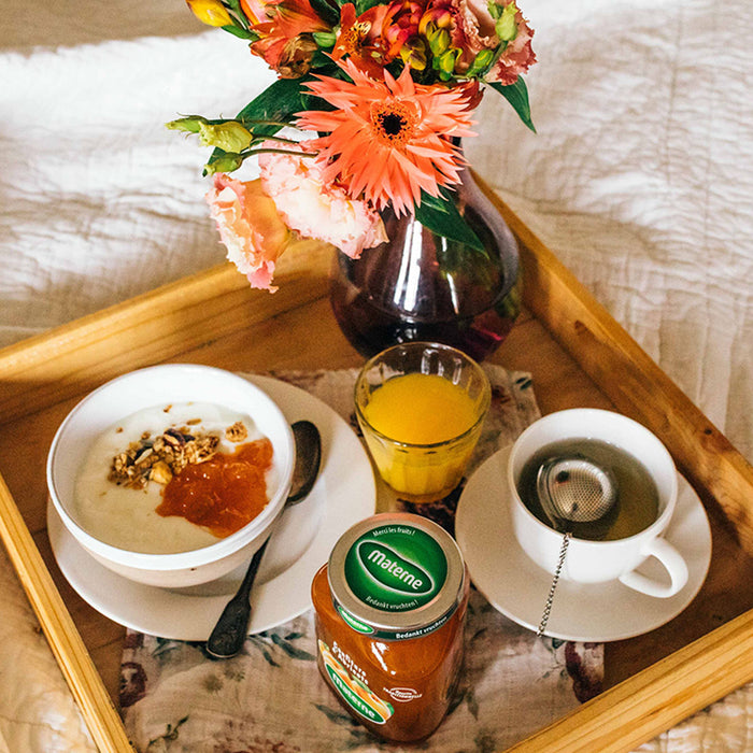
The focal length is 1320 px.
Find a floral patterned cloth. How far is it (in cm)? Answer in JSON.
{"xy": [295, 682], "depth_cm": 76.4}
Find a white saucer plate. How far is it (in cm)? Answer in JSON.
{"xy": [280, 558], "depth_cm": 79.8}
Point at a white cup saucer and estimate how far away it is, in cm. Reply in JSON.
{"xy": [569, 598], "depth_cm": 76.8}
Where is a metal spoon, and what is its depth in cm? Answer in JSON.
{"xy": [241, 601], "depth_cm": 76.6}
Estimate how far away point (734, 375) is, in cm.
96.5
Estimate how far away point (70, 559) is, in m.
0.783
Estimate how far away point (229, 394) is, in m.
0.825
